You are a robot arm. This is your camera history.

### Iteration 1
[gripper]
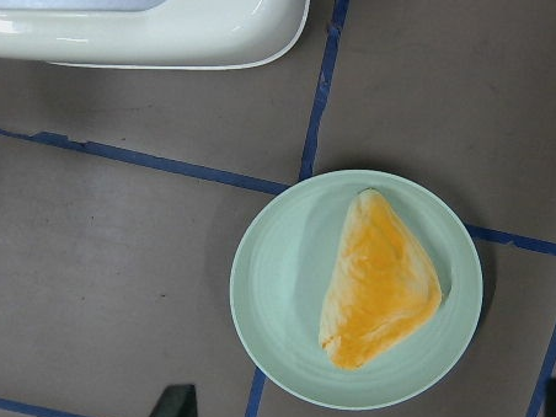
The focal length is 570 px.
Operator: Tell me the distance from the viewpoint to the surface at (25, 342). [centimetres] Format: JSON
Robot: {"result_cm": 49.7}
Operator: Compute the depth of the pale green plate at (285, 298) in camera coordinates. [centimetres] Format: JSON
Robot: {"result_cm": 46.3}
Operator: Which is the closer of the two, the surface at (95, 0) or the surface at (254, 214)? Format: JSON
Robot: {"result": "surface at (95, 0)"}

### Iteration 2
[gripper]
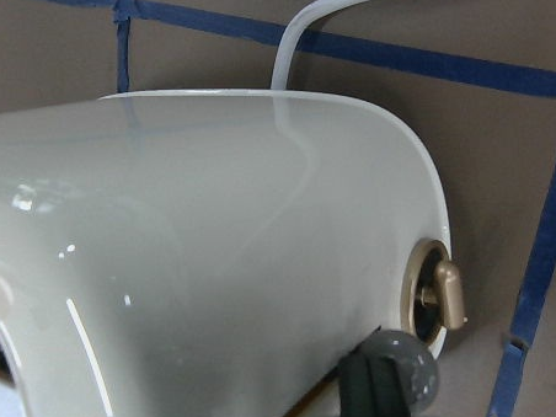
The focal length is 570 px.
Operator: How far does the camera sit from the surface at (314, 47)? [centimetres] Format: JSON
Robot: {"result_cm": 24.9}
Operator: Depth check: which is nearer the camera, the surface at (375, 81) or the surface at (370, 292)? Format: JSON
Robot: {"result": "surface at (370, 292)"}
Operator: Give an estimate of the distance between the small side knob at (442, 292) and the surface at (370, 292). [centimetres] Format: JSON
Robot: {"result_cm": 3.3}
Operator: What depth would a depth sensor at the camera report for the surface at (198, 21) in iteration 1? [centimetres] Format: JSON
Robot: {"result_cm": 27.7}
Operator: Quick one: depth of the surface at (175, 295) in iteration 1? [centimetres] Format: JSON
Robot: {"result_cm": 47.8}
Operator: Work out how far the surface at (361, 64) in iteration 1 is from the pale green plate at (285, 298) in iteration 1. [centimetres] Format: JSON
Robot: {"result_cm": 19.3}
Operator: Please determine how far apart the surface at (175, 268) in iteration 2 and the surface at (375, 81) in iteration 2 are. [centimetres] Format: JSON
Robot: {"result_cm": 14.2}
